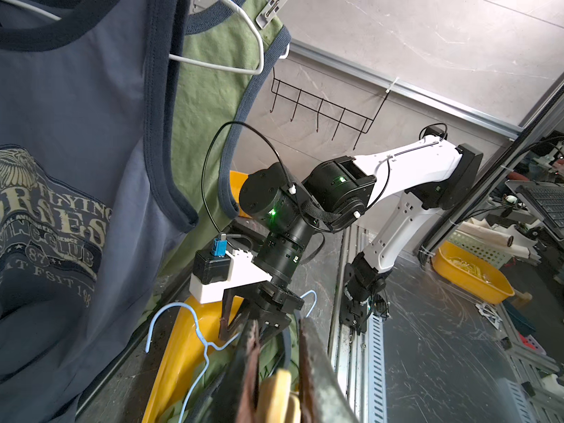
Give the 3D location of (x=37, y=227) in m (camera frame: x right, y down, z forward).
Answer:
(-0.316, 0.019, 0.303)

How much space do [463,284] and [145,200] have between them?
99.1 cm

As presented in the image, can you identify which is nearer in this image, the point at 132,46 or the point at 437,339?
the point at 132,46

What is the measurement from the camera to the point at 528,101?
23.69 inches

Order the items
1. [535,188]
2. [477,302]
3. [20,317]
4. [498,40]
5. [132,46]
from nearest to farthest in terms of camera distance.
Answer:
[132,46] → [20,317] → [498,40] → [535,188] → [477,302]

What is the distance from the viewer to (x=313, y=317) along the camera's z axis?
60.1 centimetres

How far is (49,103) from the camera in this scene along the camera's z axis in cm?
20.9

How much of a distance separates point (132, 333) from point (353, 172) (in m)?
0.427

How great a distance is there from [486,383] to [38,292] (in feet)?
3.144

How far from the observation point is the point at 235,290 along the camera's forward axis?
309 mm

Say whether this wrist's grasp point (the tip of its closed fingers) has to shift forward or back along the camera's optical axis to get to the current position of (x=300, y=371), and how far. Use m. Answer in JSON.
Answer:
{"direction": "back", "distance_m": 0.025}

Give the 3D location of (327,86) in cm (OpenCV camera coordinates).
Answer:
(14.2, -36.6, 72.7)

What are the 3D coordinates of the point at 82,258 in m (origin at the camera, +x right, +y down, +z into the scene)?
(-0.269, 0.059, 0.318)

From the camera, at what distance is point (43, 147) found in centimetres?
23.2

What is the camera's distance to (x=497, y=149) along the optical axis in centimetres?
67.8

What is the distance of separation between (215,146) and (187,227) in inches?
4.28

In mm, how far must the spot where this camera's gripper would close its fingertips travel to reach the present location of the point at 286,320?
265

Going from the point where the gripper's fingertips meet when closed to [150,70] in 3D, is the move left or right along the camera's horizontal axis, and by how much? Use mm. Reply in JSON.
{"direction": "left", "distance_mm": 109}

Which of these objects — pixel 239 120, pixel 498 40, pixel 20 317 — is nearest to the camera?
pixel 239 120

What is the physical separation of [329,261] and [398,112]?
1.560 feet

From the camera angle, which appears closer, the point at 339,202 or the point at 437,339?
the point at 339,202

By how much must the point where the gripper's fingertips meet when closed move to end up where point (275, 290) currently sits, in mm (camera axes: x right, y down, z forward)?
(-8, 48, 210)

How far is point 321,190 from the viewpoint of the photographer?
1.040 feet

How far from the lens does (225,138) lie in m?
0.315

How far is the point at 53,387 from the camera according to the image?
13.46 inches

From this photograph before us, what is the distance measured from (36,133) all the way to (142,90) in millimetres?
122

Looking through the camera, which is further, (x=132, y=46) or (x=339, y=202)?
(x=339, y=202)
